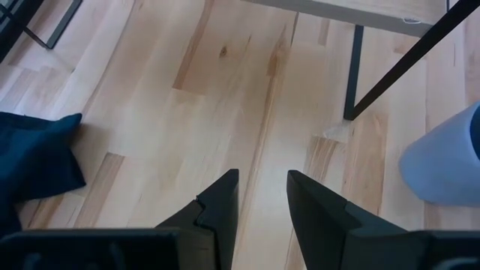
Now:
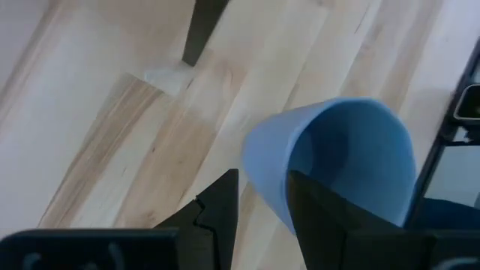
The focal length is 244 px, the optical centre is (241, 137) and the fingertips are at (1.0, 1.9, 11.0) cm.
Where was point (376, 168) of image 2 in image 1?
out of view
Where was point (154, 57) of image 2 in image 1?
[326, 121]
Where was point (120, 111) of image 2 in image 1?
[317, 160]
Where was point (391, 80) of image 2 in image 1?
out of view
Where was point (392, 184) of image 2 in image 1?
out of view
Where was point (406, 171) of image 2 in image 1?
out of view
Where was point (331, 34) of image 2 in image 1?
[436, 74]
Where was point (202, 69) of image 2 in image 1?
[358, 120]
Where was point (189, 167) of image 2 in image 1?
[374, 189]
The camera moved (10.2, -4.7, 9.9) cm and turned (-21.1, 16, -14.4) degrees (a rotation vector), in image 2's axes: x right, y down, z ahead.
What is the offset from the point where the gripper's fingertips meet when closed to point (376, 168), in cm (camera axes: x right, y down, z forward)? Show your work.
Match in image 1: out of view, so can't triangulate
Depth by eye ≈ 14.7 cm
Right of the camera = (x - centre x) · depth / focal length = (376 - 241) · 14.7 / 244 = 8.1 cm
Down from the camera = (y - centre y) · depth / focal length = (168 - 137) · 14.7 / 244 = 1.9 cm
Offset = (right, down, depth) - fingertips = (8.1, 1.9, 14.7) - (1.0, 1.9, 11.0) = (7.1, 0.0, 3.7) cm
Between the fingers? no
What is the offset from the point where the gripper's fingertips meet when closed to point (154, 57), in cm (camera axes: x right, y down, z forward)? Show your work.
Match in image 1: (326, 121)
Lens distortion: small
With the camera's turn undone = (326, 121) rotated by (21.1, -16, 14.4) degrees = (271, 43)
Parallax in x = 271 - 154 = 117 px
Pixels from centre = 271 - 241 = 30 px
Depth = (focal length · move right - pixels from centre · move ahead) / parallax = (244 · 10.2 - 30 · 9.9) / 117 = (2488.8 - 297) / 117 = 2191.8 / 117 = 18.7 cm
Right of the camera = (x - centre x) · depth / focal length = (154 - 241) · 18.7 / 244 = -6.7 cm
Down from the camera = (y - centre y) · depth / focal length = (57 - 137) · 18.7 / 244 = -6.1 cm
Offset = (right, down, depth) - fingertips = (-6.7, -6.1, 18.7) - (1.0, 1.9, 11.0) = (-7.7, -8.0, 7.7) cm
Between the fingers? no
